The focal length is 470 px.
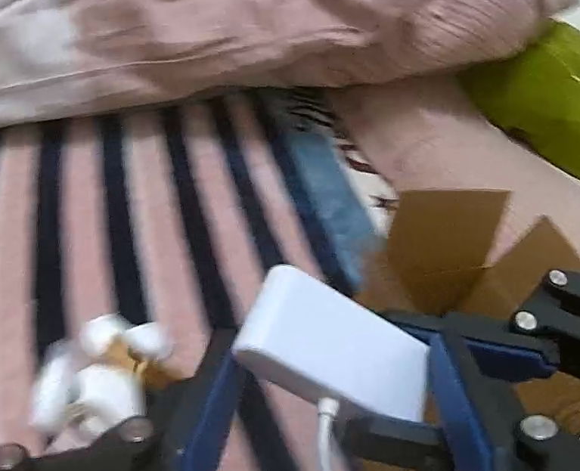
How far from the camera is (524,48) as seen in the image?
2.008 feet

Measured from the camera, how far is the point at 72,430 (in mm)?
251

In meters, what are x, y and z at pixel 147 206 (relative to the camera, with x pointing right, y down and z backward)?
(-0.134, -0.027, -0.419)

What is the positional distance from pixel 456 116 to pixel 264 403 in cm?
51.7

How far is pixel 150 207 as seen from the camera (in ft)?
1.381

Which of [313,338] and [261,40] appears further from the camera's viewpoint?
[261,40]

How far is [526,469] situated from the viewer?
6.8 centimetres

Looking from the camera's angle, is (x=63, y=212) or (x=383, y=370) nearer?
(x=383, y=370)

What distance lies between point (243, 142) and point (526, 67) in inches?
17.91

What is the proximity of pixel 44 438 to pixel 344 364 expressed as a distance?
0.800ft

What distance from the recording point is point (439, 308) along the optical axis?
390 millimetres

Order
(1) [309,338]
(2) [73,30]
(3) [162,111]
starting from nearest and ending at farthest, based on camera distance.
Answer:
(1) [309,338] < (2) [73,30] < (3) [162,111]

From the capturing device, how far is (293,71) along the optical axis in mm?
562

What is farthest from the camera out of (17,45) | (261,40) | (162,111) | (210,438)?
(162,111)

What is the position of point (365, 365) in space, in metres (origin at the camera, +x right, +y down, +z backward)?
(0.018, 0.033, -0.112)

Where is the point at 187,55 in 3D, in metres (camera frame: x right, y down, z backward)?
(-0.107, -0.181, -0.440)

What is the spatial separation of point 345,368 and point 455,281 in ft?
0.934

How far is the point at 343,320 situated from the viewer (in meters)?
0.117

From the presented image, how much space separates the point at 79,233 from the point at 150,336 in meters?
0.116

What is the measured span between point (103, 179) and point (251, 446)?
0.276 meters

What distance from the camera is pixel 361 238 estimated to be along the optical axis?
0.507 m

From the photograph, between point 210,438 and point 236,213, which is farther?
point 236,213

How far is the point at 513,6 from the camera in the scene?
53.5cm
